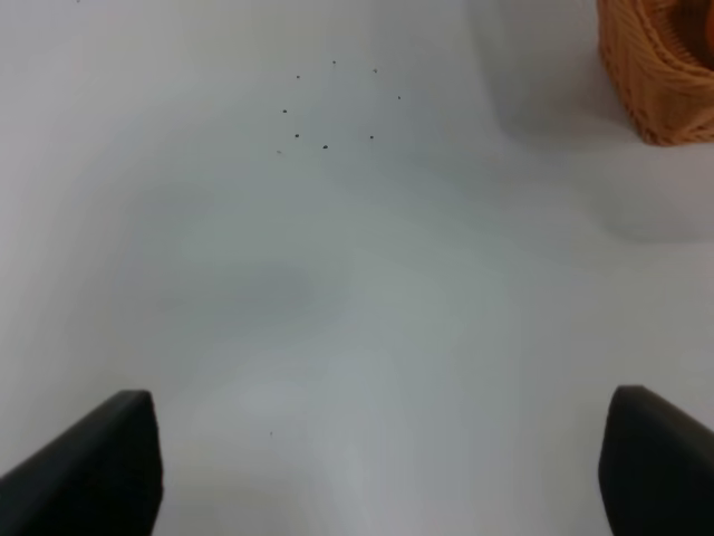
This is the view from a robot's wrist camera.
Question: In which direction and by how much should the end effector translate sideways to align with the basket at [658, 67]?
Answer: Right 0.160 meters.

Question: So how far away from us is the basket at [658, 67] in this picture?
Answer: About 0.373 meters.

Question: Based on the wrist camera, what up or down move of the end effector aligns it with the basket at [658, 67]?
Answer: Up 0.032 meters.

